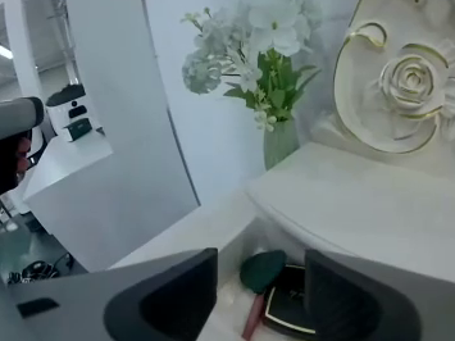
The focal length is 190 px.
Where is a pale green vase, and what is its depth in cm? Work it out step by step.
Pixel: (281, 141)
Edge pixels: (263, 146), (297, 143)
Size in pixels = sqrt((297 - 263)**2 + (146 - 143)**2) = 34 px
True size ~ 4.9 cm
Depth = focal length * true size / size in pixels = 190 * 4.9 / 34 = 27.4 cm
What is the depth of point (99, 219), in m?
0.60
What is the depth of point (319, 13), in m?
0.17
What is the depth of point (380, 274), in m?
0.07
